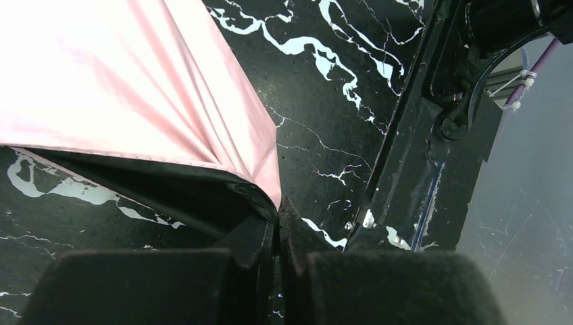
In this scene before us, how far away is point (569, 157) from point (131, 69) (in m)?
0.52

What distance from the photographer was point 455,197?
0.29 metres

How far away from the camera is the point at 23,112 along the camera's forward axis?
13.9cm

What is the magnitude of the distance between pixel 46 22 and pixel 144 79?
0.06 meters

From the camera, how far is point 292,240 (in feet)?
0.28

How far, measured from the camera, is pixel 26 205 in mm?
150

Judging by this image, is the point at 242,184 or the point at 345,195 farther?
the point at 345,195

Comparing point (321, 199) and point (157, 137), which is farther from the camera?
point (321, 199)

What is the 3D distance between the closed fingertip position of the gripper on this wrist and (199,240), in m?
0.07

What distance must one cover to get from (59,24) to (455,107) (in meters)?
0.31

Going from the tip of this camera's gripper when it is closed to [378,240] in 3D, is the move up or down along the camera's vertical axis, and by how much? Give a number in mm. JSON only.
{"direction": "down", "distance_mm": 46}

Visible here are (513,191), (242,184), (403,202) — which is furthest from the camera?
(513,191)

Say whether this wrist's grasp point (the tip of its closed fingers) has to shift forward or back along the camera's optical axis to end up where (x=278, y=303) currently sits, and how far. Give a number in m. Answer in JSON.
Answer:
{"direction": "back", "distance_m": 0.042}

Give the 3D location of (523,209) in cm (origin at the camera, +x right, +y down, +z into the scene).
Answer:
(28.3, 5.2, 33.8)

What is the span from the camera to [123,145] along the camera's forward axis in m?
0.14

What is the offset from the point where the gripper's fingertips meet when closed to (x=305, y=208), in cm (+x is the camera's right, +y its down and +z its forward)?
(2.1, 1.4, 6.8)

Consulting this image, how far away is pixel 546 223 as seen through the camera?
0.36m

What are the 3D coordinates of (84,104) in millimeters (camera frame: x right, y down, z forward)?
(-99, -31, 146)

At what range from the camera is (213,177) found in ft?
0.45

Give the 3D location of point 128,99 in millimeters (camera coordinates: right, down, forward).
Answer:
(-79, -34, 149)

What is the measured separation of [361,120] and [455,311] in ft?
0.72

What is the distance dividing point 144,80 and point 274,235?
110mm

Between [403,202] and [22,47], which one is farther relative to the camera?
[403,202]

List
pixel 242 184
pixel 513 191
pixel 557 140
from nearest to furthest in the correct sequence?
pixel 242 184 < pixel 513 191 < pixel 557 140

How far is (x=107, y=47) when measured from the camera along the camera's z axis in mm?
149

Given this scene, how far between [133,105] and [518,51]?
1.341 feet

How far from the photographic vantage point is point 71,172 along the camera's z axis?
15.7 cm
